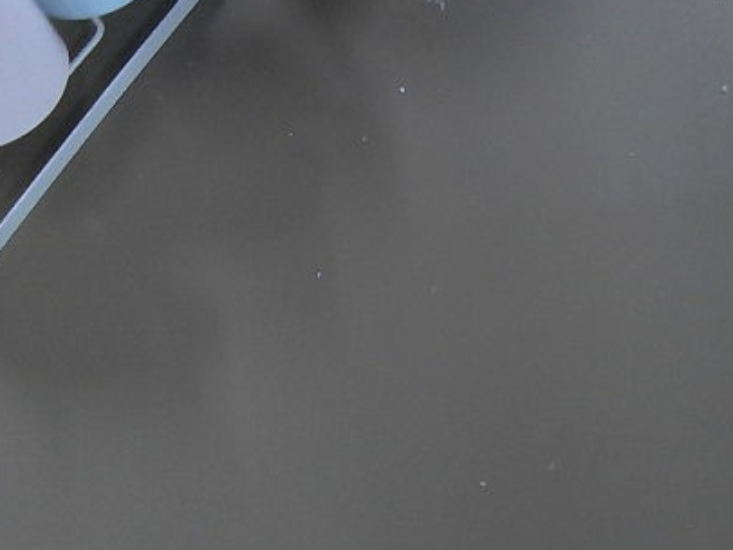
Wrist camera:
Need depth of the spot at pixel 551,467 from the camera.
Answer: 16.4 in
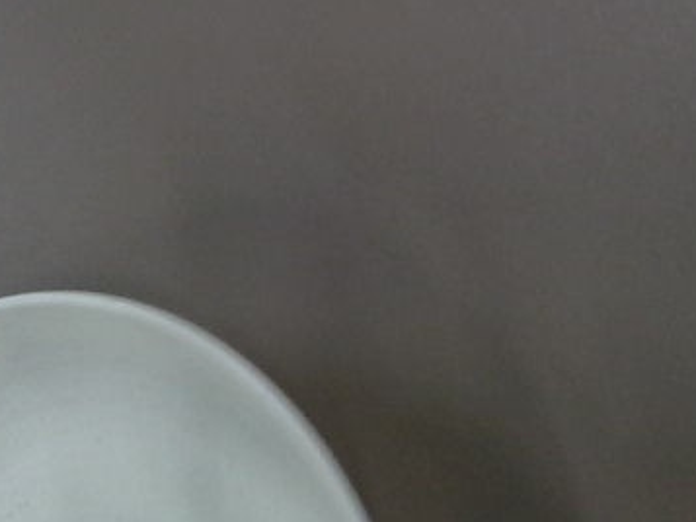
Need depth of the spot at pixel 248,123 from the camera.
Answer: 9.7 in
